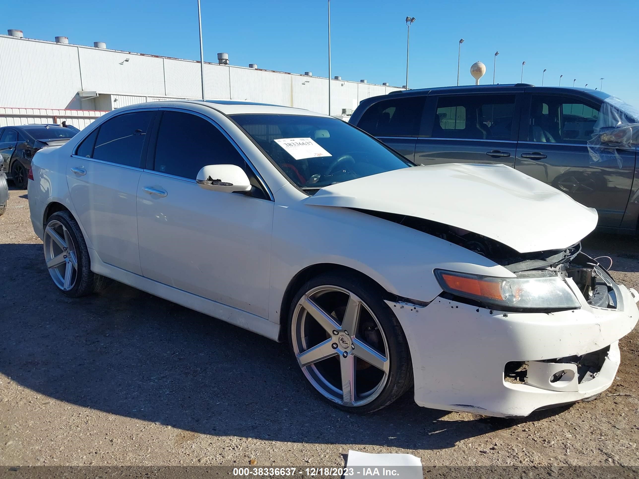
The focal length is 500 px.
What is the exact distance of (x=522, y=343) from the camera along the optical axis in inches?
84.2

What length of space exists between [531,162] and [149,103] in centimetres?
421

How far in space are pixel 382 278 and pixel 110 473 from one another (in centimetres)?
153

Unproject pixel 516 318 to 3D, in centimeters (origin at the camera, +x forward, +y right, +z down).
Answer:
(215, 85, 34)

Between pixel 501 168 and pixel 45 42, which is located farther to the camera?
pixel 45 42

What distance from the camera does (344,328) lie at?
2.61m

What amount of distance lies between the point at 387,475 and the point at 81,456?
1454 mm

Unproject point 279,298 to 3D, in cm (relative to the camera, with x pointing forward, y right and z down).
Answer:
(284, -23, 33)

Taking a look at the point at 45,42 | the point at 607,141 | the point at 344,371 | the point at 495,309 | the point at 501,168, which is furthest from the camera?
the point at 45,42

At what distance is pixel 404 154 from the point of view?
21.6 feet

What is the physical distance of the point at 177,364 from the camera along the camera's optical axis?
10.8 feet

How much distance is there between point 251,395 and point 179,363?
667 mm

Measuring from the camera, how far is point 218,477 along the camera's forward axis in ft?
7.30

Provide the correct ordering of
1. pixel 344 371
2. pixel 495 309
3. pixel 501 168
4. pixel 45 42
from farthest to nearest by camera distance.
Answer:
pixel 45 42 > pixel 501 168 > pixel 344 371 > pixel 495 309

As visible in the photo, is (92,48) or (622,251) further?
(92,48)

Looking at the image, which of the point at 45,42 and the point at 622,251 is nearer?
the point at 622,251

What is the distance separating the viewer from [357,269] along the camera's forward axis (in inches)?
97.0

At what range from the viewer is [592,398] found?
260cm

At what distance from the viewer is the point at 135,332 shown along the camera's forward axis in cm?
378

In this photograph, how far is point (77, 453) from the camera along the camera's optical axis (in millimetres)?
2412

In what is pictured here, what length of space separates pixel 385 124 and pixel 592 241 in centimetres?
308

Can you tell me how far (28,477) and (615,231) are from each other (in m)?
5.78

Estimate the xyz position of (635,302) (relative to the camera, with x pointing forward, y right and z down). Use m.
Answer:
(2.79, 1.77, 0.35)
